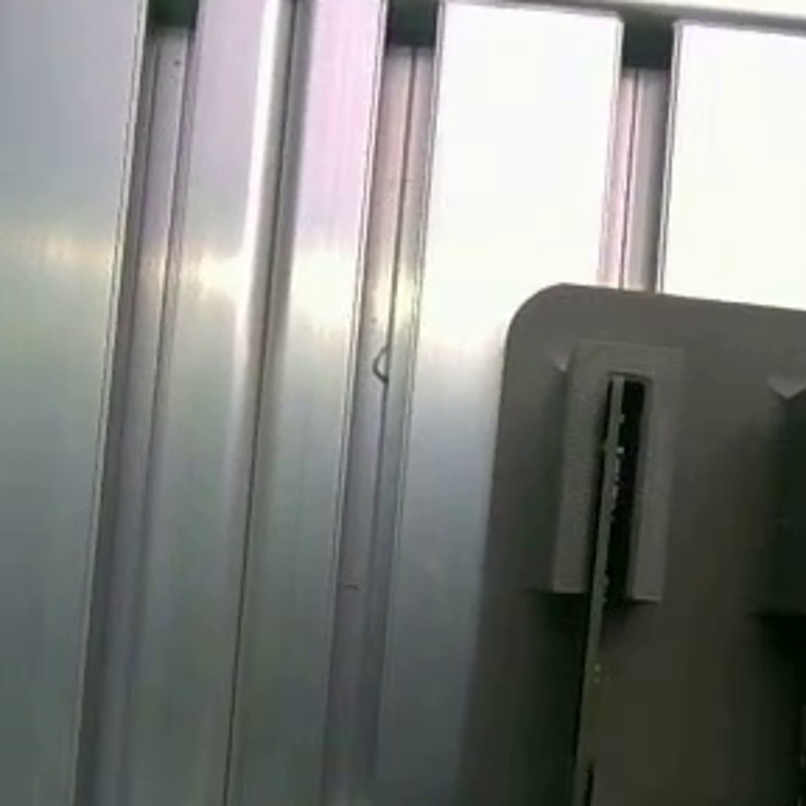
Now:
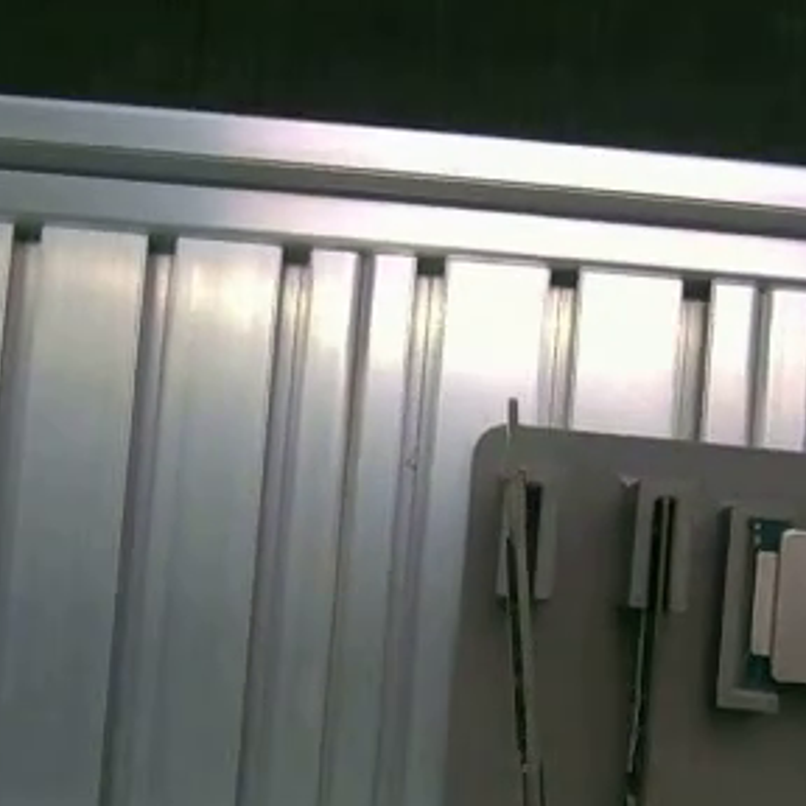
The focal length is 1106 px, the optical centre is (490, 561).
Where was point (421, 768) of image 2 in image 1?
out of view
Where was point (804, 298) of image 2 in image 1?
out of view
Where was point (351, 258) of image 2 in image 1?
[271, 0]
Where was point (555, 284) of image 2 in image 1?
[631, 53]
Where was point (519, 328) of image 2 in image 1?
[569, 126]
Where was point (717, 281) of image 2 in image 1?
out of view
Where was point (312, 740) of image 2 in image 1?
out of view
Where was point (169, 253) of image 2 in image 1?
out of view
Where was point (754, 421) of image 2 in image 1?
out of view
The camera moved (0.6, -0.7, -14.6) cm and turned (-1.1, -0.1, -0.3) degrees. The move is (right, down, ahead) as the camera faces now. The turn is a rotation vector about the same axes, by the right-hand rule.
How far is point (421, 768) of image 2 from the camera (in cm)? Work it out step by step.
In image 1: out of view, so can't triangulate
Depth by eye ≈ 32.0 cm
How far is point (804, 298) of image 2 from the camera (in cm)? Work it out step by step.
In image 1: out of view, so can't triangulate
Depth by eye ≈ 33.1 cm
